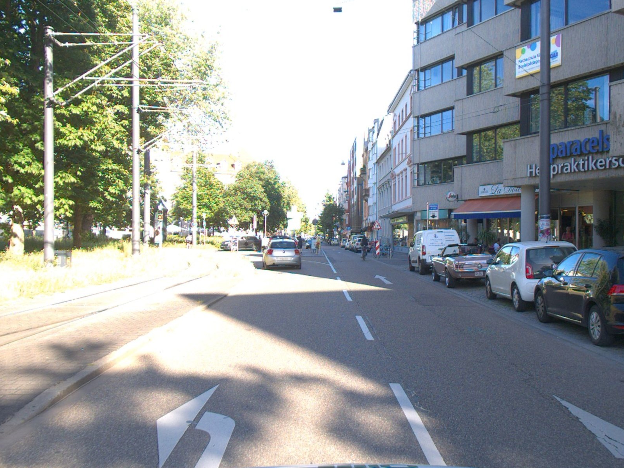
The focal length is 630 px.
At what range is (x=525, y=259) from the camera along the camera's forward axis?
13.9 m

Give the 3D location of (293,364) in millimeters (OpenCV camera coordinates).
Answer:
(-227, 1502, 7608)

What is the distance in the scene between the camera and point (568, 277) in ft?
36.8

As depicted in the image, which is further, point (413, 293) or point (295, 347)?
point (413, 293)

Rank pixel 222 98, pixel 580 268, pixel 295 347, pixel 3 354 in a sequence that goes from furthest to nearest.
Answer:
1. pixel 222 98
2. pixel 580 268
3. pixel 295 347
4. pixel 3 354

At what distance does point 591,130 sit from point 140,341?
20.6m

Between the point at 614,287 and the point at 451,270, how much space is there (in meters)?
10.9

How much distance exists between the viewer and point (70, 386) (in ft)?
20.5

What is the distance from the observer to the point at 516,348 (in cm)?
907

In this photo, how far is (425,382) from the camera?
6.84 metres

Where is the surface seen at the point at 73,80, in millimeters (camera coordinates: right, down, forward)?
(-8439, -5191, 22610)

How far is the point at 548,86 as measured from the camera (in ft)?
74.2

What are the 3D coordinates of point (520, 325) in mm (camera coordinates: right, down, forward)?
(3847, 1612, 11481)

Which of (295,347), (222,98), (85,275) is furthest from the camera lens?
(222,98)

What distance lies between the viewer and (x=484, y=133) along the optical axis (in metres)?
38.7

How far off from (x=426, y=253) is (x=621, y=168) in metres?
8.05

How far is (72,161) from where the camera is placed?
29.4 m

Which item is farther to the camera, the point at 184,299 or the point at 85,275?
the point at 85,275

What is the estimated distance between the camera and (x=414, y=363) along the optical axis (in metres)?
7.83

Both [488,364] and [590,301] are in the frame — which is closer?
[488,364]

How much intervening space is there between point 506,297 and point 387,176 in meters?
63.1

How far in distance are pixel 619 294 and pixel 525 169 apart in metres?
18.6

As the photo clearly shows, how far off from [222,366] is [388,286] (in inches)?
506
